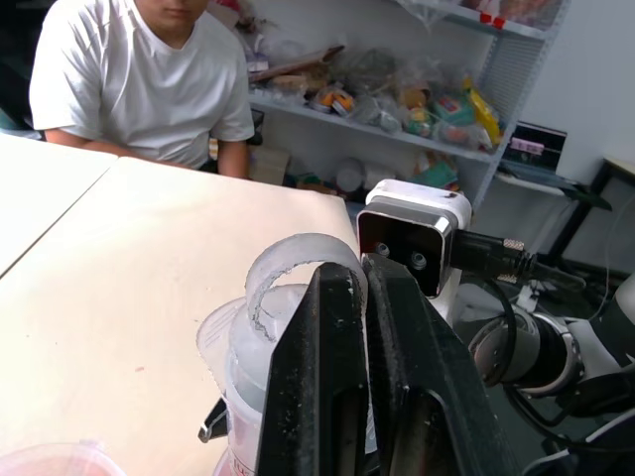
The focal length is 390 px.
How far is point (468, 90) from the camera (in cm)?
154.5
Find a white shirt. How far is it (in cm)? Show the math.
Location: (139, 73)
Opposite edges: (36, 59), (247, 99)
Size in pixels = sqrt((247 - 36)^2 + (99 - 59)^2) = 215 px
Real size: about 45.8 cm
Depth = focal length * real size / size in pixels = 390 * 45.8 / 215 = 83.1 cm
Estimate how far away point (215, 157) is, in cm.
110.4
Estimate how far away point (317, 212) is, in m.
0.62
